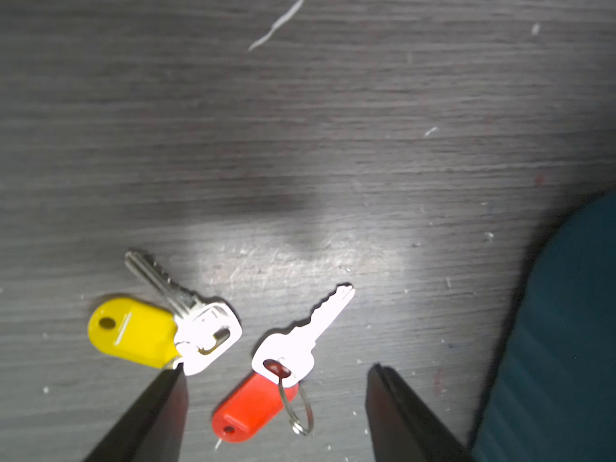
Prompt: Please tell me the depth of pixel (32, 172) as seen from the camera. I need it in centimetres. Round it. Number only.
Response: 8

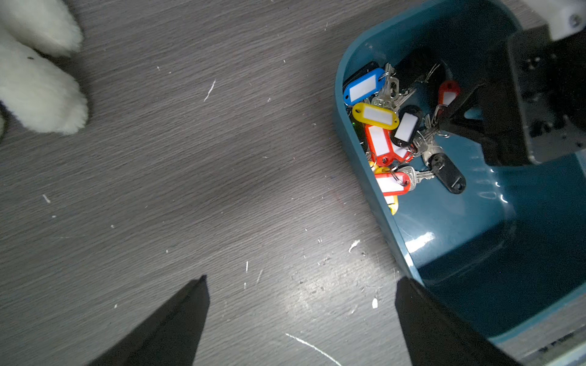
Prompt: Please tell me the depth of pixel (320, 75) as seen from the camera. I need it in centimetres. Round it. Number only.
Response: 22

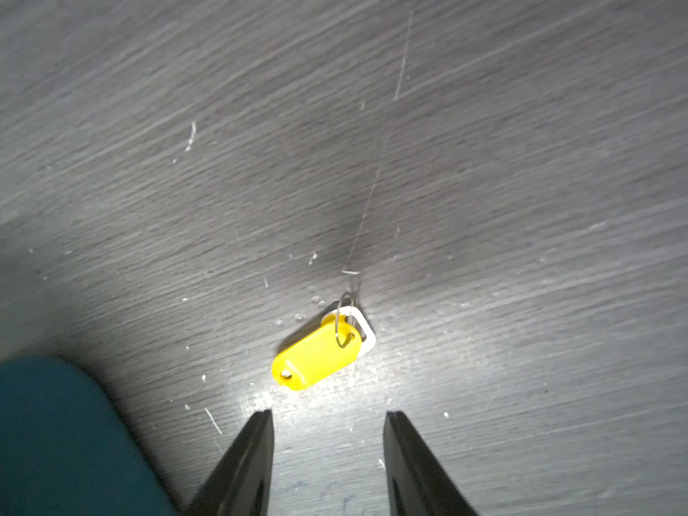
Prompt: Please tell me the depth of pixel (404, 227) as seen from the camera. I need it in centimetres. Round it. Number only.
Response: 12

